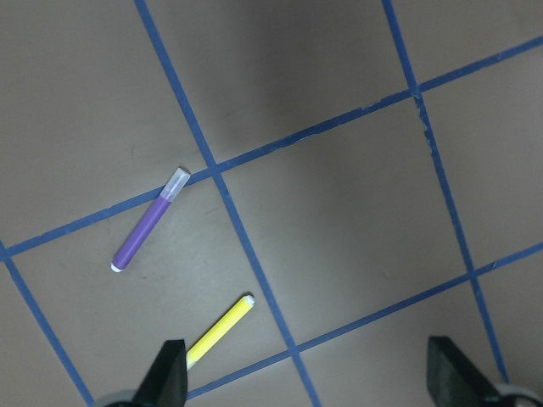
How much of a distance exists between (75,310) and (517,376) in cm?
56.3

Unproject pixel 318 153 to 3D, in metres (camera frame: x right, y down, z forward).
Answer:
(0.050, -0.058, 0.435)

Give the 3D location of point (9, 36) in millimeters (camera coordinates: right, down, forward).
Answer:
(-256, -164, 379)

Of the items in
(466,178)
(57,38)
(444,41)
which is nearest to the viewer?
(57,38)

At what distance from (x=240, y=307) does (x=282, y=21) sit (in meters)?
0.31

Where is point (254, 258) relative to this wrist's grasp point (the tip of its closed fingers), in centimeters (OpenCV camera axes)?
(-3.4, 0.3, 28.9)

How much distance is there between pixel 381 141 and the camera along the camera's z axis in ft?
1.45

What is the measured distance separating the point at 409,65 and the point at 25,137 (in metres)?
0.41

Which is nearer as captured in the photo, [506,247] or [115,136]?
[115,136]

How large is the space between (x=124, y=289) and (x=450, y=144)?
15.88 inches

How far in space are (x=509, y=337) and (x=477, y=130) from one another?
10.77 inches

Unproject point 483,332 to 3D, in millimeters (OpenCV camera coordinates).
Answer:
(268, 164, 503)

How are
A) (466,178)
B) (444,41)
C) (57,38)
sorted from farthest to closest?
(466,178)
(444,41)
(57,38)

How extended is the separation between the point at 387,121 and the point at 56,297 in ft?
1.35

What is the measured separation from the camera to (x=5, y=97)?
38.8 cm

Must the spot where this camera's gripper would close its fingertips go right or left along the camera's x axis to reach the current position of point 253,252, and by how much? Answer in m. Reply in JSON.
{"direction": "left", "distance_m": 0.036}

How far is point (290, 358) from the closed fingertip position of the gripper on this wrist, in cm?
34.3

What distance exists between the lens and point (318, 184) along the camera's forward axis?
442mm

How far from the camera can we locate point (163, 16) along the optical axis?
0.39m

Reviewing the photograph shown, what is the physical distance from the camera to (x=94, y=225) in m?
0.42

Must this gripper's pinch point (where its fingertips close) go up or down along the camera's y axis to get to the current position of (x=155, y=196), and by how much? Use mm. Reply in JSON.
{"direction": "up", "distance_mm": 67}

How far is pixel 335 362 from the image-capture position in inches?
19.14

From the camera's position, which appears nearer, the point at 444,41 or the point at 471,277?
the point at 444,41

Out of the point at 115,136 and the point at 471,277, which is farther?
the point at 471,277

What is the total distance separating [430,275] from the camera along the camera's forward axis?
479 millimetres

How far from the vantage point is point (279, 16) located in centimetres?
40.5

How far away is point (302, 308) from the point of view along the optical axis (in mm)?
467
